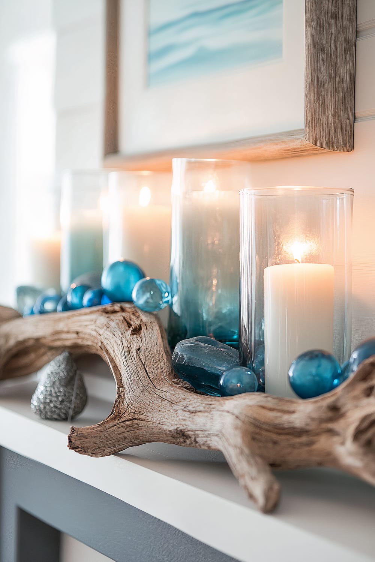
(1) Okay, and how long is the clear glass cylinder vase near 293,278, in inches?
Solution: 7.6
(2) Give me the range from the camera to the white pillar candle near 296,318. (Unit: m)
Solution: 0.720
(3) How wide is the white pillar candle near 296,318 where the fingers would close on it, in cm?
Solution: 6.4
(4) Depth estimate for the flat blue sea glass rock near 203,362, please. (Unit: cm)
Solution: 76.2
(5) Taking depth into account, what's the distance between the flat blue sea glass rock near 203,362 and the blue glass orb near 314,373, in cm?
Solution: 13.6
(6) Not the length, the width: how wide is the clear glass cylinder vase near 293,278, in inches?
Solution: 4.0
